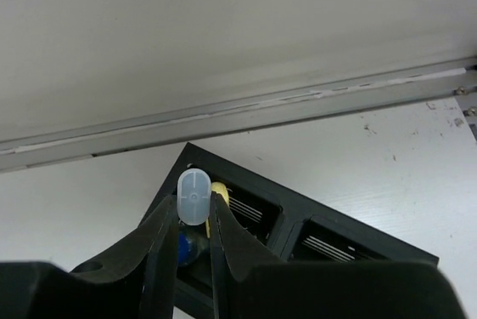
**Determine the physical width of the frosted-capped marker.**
0.5 inches

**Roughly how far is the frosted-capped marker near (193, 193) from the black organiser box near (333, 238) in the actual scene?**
5.7 inches

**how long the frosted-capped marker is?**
0.9 inches

